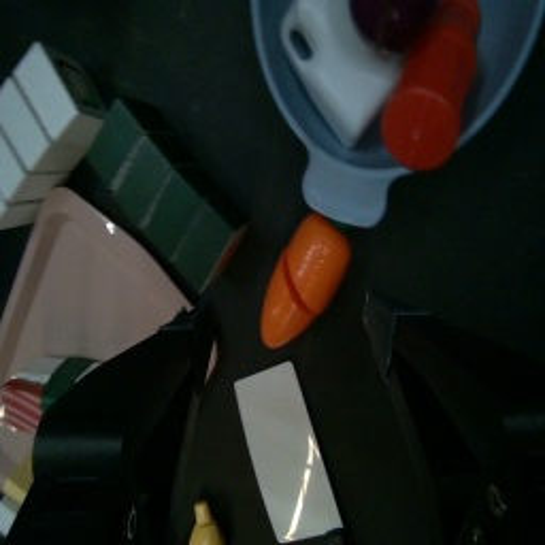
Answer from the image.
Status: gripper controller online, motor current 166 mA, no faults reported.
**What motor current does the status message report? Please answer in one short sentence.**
The reported motor current is 166 mA.

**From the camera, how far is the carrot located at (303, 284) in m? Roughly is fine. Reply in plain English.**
Approximately 0.20 meters.

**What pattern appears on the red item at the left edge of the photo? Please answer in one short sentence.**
The item has red and white stripes.

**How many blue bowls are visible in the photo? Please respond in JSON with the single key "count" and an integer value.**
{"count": 1}

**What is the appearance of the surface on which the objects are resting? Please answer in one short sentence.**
The objects are resting on a dark, nearly black surface.

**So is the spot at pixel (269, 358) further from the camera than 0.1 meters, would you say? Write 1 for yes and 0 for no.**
1

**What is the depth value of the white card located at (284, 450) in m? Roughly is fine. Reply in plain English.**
Approximately 0.24 meters.

